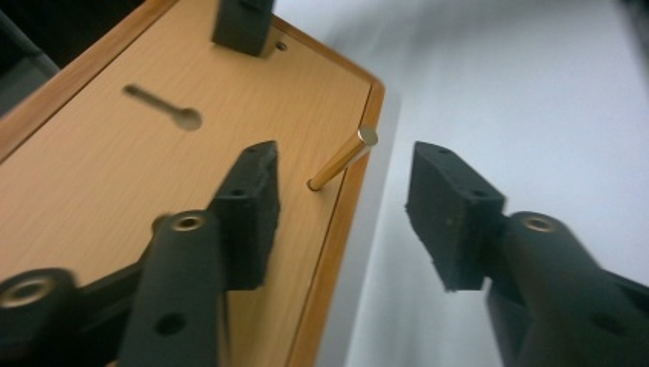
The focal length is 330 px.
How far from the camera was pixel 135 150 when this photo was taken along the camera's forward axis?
113mm

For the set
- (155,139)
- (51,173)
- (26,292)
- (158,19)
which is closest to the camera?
(26,292)

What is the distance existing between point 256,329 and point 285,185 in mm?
57

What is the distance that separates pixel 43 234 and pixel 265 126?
8.7 centimetres

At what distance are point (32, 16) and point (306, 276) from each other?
1836 mm

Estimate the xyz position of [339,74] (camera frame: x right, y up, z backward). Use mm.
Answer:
(8, 63, -189)

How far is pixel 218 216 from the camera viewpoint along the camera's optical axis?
0.244 ft

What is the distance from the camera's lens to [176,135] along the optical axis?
12.5 centimetres

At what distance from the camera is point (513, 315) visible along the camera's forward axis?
0.228 feet

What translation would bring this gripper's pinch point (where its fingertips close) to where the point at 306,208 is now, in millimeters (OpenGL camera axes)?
(-12, -15, -29)

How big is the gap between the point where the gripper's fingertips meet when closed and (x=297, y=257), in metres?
0.038

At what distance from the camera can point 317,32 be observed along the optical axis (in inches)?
12.38

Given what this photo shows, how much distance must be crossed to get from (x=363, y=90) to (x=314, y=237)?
98 mm

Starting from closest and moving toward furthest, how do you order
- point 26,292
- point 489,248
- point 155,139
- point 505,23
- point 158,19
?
point 26,292 < point 489,248 < point 155,139 < point 158,19 < point 505,23

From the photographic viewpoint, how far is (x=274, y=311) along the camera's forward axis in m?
0.108

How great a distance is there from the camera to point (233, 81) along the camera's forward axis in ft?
0.512

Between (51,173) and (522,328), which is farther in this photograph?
(51,173)

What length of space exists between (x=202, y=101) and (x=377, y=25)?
8.42 inches

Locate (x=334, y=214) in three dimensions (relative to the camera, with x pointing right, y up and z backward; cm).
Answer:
(0.4, -1.3, -14.1)

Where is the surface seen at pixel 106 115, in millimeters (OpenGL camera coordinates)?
(-75, 24, -114)

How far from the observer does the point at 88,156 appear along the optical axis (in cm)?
10.4

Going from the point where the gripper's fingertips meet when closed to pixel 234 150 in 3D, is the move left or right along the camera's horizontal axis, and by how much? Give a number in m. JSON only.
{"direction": "left", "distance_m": 0.041}

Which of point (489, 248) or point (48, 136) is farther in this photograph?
point (48, 136)

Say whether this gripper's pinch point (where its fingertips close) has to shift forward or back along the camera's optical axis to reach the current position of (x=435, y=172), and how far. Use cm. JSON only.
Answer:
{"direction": "back", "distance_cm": 2.0}

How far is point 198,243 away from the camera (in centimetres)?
6.5

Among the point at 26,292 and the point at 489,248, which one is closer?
the point at 26,292

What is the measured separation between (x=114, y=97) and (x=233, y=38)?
68mm
